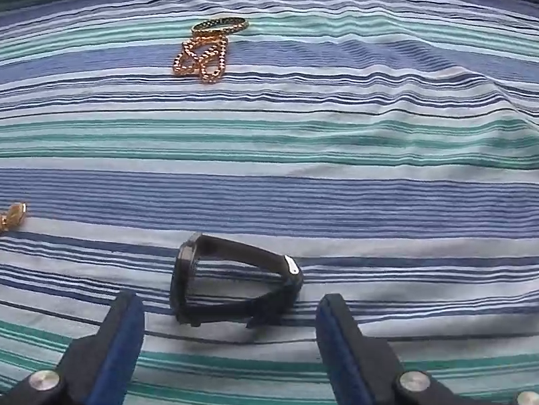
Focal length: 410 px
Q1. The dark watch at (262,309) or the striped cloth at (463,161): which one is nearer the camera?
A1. The dark watch

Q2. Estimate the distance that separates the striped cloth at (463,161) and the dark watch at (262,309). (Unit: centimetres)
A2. Around 19.6 centimetres

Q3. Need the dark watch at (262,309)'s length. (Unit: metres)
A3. Around 0.067 metres

